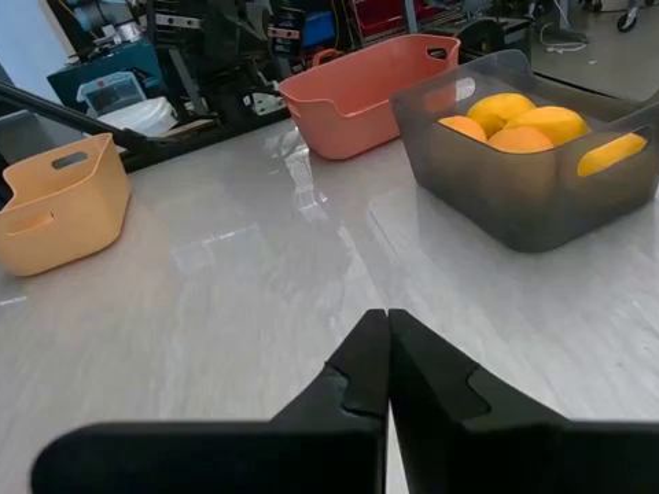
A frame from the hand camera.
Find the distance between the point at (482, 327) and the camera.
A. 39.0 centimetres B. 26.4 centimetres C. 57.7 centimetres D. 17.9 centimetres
B

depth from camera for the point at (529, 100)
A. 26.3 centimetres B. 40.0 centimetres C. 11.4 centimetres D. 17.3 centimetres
B

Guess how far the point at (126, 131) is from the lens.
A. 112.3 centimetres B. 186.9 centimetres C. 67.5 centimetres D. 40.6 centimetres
C

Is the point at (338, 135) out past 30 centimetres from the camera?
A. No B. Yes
B

